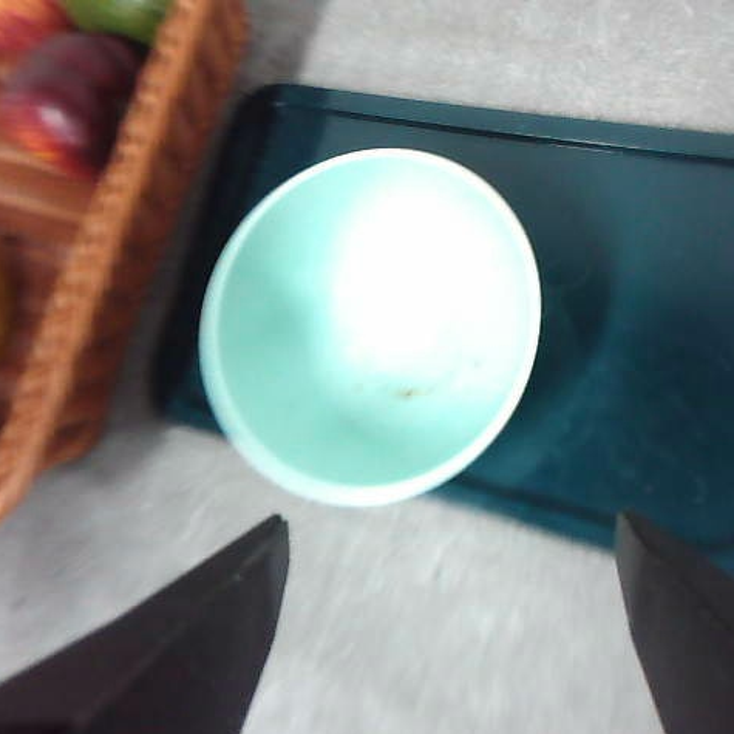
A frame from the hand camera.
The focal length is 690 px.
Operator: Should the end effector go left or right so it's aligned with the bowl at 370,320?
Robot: Left.
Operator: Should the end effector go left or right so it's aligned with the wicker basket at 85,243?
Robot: Left.
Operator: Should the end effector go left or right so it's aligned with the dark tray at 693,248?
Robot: Right.
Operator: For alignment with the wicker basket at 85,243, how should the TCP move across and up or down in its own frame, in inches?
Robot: The gripper should go 5.5 in left and 0.8 in up.
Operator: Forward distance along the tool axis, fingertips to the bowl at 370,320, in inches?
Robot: Approx. 6.9 in.
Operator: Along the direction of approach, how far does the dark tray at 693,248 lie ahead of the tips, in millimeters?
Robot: The dark tray at 693,248 is 159 mm ahead.
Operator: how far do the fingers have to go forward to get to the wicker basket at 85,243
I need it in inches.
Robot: 6.4 in along the approach axis.
